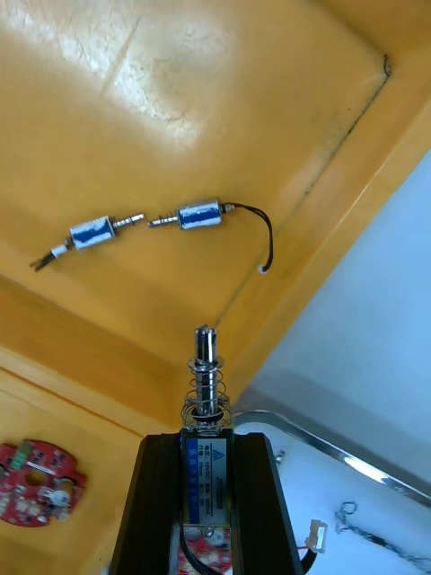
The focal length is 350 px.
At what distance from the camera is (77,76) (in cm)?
22.5

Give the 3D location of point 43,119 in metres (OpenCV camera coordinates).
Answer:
(-0.109, -0.106, 0.233)

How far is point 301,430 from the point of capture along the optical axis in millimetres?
286

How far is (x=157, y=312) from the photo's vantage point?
280mm

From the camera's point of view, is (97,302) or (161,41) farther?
(97,302)

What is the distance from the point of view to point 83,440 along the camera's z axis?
0.317m

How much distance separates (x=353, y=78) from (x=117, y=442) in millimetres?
290

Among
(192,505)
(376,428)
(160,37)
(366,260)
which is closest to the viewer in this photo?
(192,505)

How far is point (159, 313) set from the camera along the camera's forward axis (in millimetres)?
280

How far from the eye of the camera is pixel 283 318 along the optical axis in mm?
210

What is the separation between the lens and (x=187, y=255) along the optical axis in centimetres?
26.5

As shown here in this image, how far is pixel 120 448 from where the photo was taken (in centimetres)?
32.1

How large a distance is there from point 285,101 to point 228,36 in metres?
0.054

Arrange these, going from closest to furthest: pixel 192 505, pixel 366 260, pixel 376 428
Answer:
1. pixel 192 505
2. pixel 366 260
3. pixel 376 428

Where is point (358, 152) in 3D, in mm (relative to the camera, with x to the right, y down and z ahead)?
(93, -77, 215)

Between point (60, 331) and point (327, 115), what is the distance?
9.45 inches

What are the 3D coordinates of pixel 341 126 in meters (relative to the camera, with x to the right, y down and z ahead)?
(0.092, -0.104, 0.238)

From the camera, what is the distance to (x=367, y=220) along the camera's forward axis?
191 millimetres

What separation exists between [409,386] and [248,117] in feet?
0.864

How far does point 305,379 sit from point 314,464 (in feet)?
0.303

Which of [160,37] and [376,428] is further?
[376,428]

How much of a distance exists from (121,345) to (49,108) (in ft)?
0.582

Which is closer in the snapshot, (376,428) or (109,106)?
(109,106)
